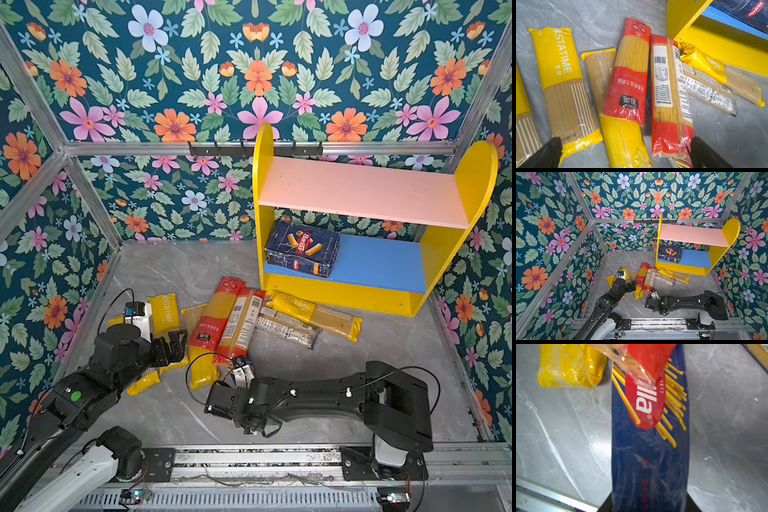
the bags at pixel (564, 72) distance (gripper tips): 8.9 inches.
